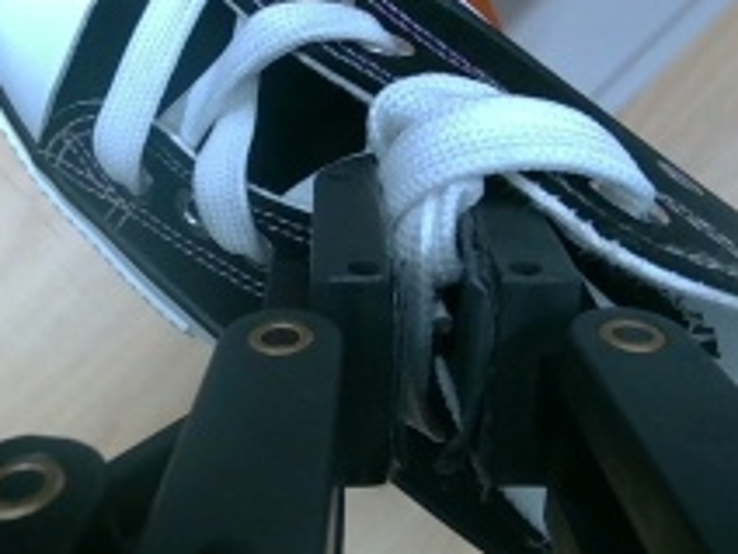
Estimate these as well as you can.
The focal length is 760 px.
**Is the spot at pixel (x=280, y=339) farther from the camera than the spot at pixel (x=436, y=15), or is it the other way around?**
The spot at pixel (x=436, y=15) is further.

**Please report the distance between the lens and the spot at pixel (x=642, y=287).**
Looks like 104 mm.

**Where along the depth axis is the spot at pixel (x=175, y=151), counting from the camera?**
The spot at pixel (x=175, y=151) sits about 133 mm away.

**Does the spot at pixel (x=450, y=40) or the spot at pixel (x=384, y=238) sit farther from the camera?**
The farther one is the spot at pixel (x=450, y=40).

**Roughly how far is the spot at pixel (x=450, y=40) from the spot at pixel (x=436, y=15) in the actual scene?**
approx 5 mm

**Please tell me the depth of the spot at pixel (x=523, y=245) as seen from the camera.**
That's 91 mm.

